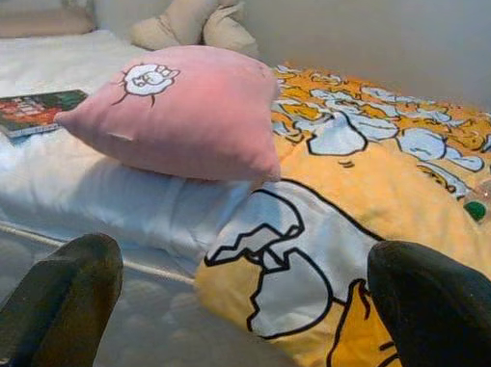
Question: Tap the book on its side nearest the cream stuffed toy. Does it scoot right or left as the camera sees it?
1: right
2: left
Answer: 2: left

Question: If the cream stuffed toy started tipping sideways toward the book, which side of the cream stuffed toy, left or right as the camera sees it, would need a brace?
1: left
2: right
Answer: 1: left

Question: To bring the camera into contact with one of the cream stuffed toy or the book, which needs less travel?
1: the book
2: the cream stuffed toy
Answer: 1: the book

